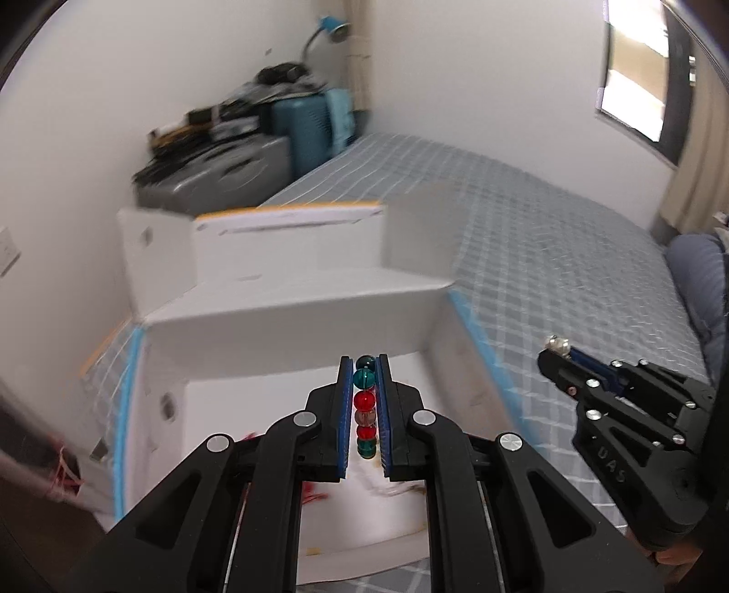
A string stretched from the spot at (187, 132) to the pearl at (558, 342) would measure 879 millimetres.
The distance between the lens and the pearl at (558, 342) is 149 millimetres.
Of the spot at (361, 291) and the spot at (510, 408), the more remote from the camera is the spot at (361, 291).
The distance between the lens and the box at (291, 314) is 264 millimetres.
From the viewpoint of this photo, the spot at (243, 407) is 292 millimetres away.
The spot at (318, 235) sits 467 millimetres from the camera.
